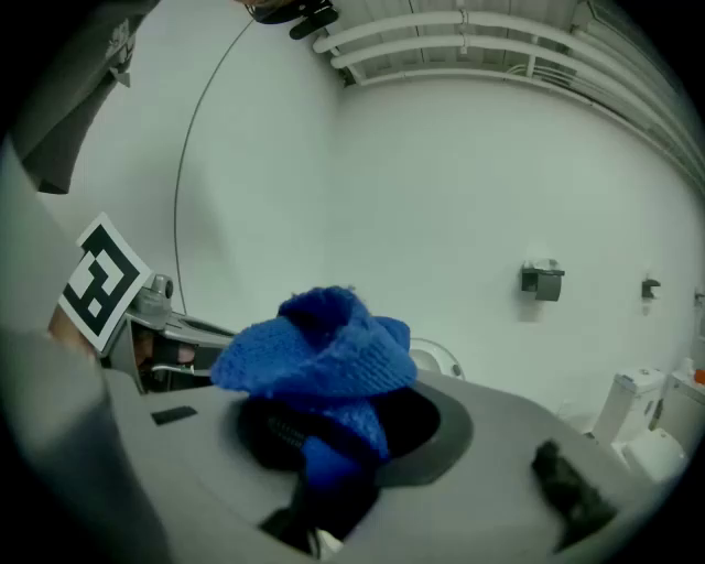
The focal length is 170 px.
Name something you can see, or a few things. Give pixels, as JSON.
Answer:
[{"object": "blue cloth", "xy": [325, 362]}, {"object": "wall box", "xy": [541, 280]}]

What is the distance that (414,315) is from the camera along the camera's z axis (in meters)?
0.724

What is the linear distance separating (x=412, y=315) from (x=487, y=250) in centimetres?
44.0

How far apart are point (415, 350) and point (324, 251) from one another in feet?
2.287

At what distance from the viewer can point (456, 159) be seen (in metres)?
0.640

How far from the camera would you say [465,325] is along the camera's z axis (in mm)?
629

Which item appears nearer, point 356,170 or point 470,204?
point 470,204

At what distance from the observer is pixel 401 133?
0.752 m

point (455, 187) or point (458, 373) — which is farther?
point (455, 187)

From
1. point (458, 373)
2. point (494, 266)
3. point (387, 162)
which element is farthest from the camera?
point (387, 162)

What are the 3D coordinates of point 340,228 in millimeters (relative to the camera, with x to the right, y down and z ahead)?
(-69, -286, 894)

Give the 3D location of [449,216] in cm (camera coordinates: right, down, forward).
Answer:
(43.6, -28.9, 66.5)

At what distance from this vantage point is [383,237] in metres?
0.793

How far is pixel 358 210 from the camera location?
852 millimetres

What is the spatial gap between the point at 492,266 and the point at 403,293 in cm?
41.5

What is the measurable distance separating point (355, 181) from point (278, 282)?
68.8cm

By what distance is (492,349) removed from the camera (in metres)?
0.569

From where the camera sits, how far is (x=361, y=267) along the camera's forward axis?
83.9cm
